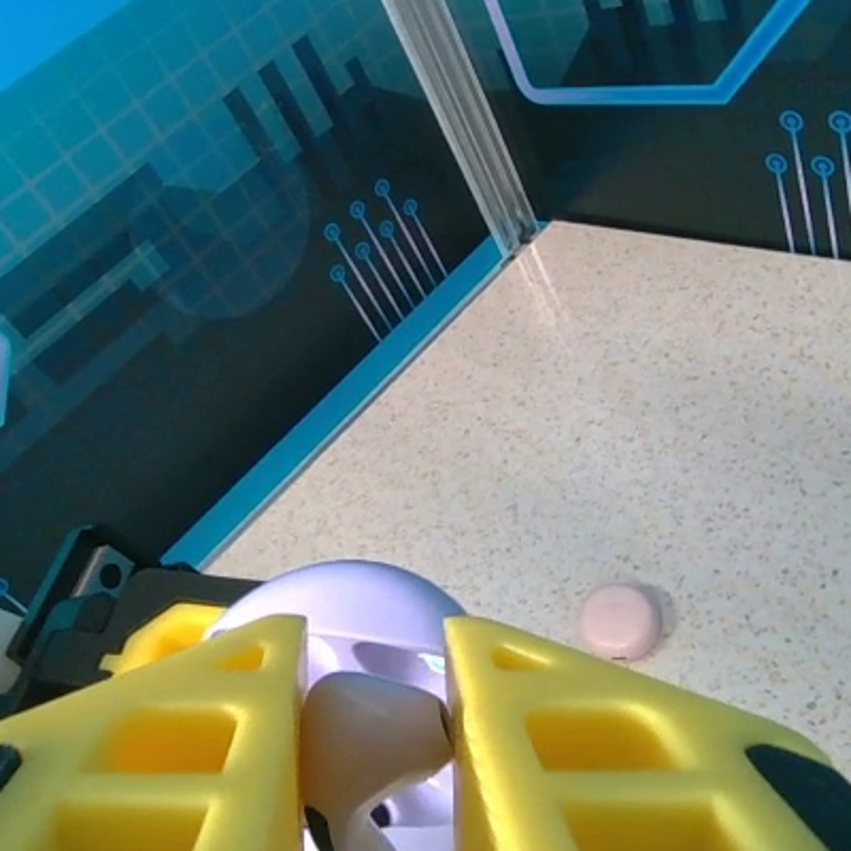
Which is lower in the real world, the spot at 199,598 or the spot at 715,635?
the spot at 715,635
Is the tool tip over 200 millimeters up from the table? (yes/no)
yes
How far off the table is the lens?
481 millimeters
